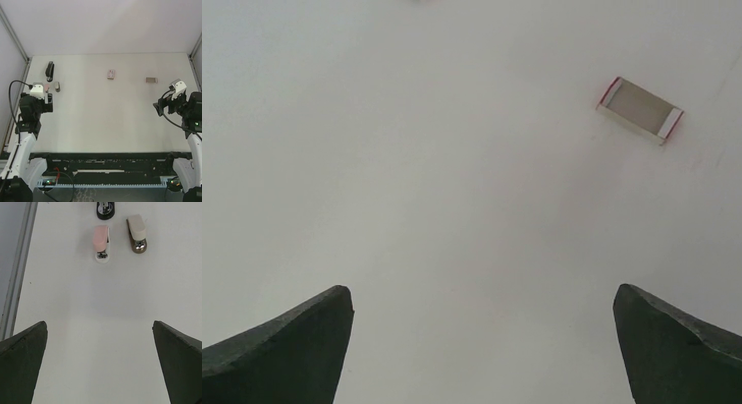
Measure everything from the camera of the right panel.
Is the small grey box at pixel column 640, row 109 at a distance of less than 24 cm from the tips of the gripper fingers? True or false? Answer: False
